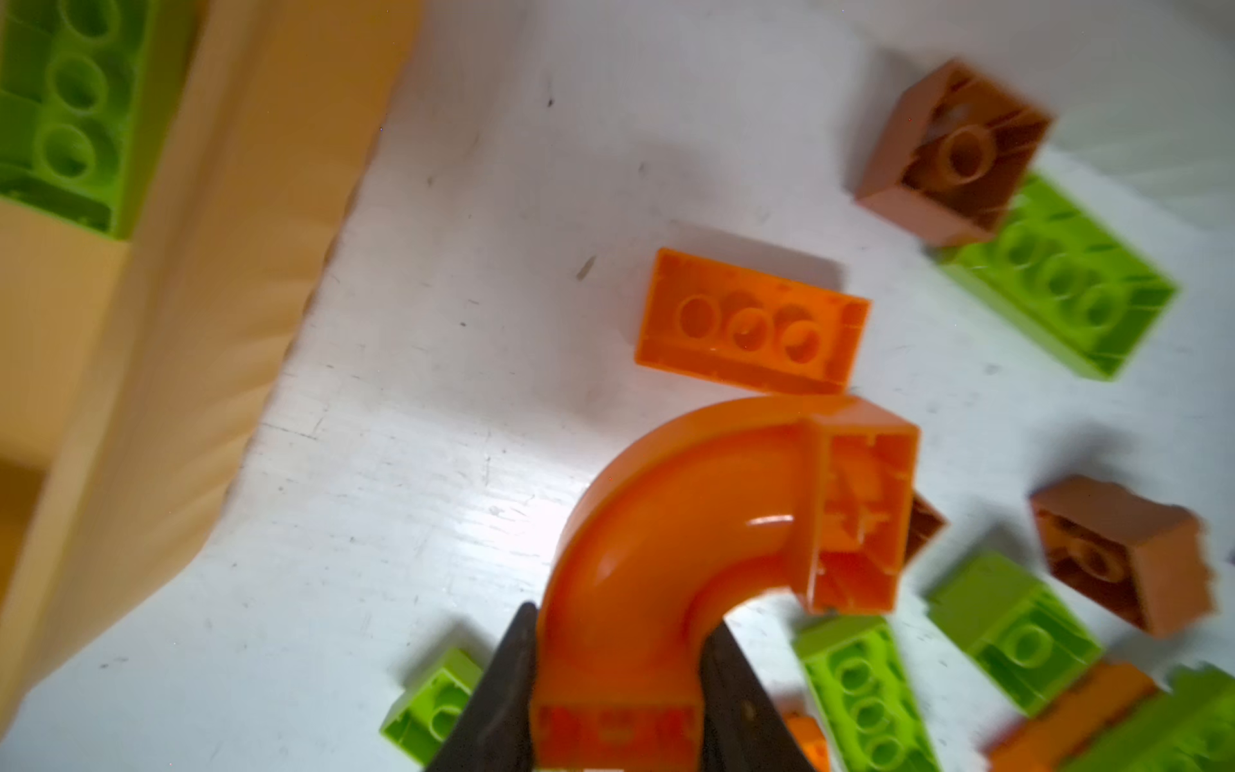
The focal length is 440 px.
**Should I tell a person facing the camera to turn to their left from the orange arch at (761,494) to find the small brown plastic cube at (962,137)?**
yes

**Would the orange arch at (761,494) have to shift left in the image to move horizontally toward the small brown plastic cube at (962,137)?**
no

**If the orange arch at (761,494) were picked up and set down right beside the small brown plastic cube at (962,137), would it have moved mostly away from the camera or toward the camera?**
away from the camera

